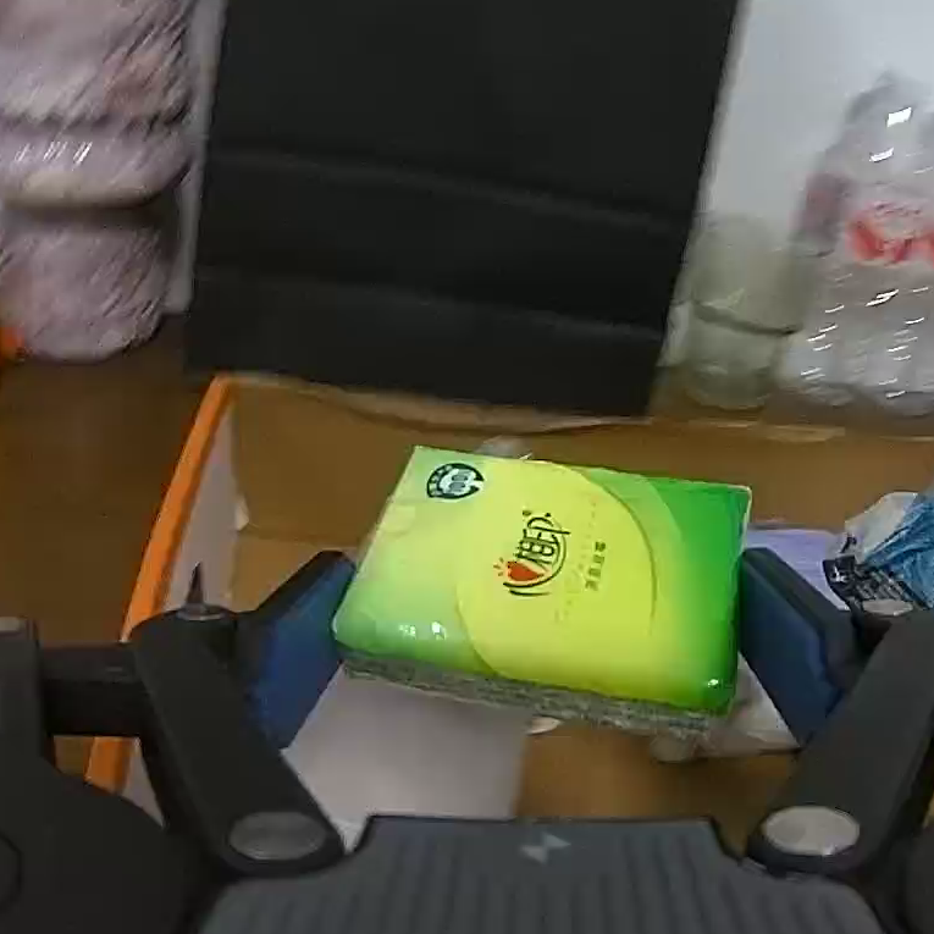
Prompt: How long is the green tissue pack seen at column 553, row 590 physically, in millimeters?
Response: 61 mm

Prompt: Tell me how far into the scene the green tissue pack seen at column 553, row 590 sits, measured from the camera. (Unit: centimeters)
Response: 14.1 cm

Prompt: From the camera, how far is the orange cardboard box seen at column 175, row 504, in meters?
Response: 0.254 m

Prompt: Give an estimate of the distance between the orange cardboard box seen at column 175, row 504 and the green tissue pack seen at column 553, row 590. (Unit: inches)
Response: 6.2 in

